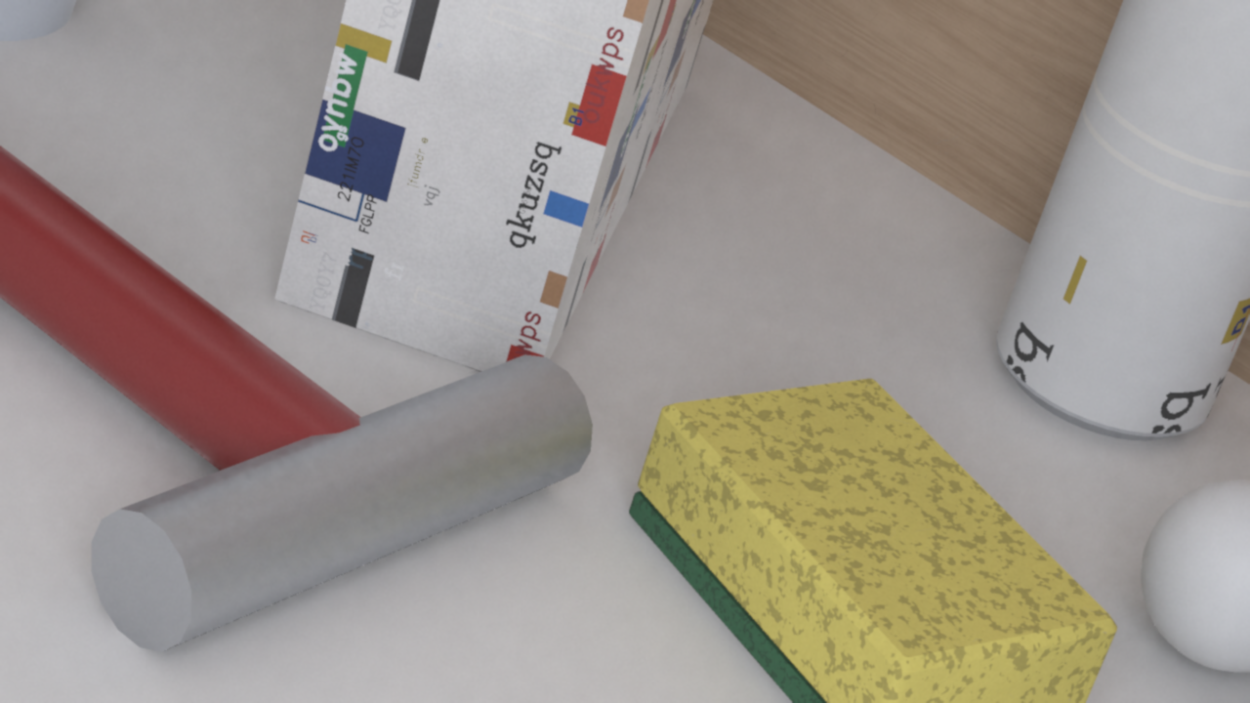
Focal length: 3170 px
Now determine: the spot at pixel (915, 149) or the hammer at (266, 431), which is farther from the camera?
The spot at pixel (915, 149).
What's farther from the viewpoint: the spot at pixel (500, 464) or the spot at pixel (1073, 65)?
The spot at pixel (1073, 65).
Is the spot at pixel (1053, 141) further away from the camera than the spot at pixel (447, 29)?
Yep.
